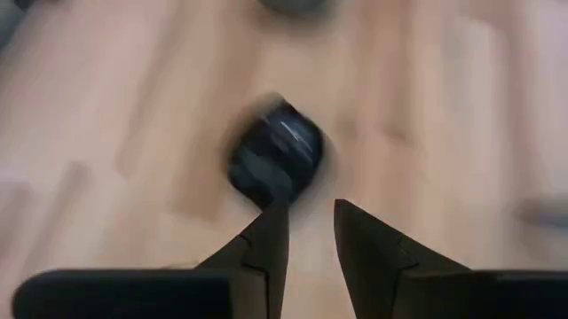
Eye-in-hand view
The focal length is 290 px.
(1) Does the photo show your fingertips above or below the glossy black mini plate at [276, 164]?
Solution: below
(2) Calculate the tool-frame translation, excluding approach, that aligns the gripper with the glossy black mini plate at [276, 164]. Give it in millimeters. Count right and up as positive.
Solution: (-17, -30)
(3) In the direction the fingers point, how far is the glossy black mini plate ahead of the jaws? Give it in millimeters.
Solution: 129
